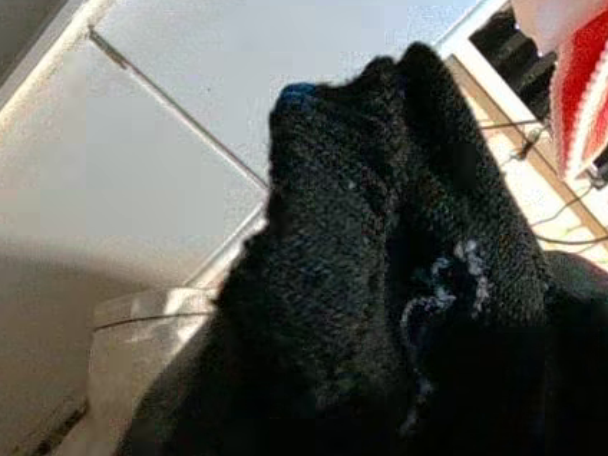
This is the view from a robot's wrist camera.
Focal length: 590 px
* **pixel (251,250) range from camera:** 0.065 m
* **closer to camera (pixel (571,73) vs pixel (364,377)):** pixel (364,377)
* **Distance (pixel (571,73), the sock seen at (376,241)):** 0.376 m
